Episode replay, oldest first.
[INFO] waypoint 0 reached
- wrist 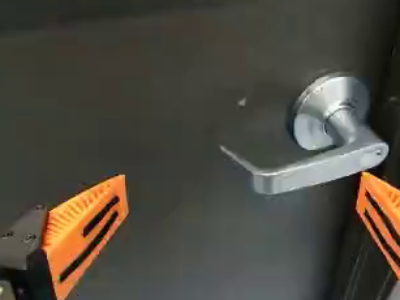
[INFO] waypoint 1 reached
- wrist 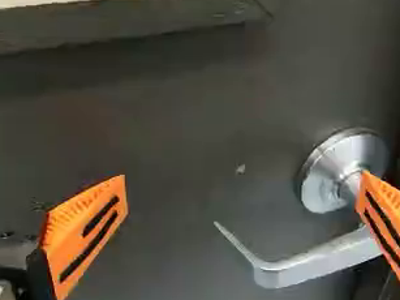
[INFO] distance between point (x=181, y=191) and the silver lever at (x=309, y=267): 10.0 cm
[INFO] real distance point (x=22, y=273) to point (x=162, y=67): 11.0 cm
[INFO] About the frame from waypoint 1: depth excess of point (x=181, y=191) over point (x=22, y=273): 11.2 cm
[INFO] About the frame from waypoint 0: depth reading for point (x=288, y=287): 50.4 cm
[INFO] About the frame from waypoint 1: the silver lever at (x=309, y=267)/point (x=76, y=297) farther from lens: point (x=76, y=297)
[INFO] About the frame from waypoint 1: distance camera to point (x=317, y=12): 17.3 cm
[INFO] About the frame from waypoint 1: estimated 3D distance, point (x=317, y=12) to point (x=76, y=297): 27.4 cm
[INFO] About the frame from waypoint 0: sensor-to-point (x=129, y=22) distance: 20.9 cm
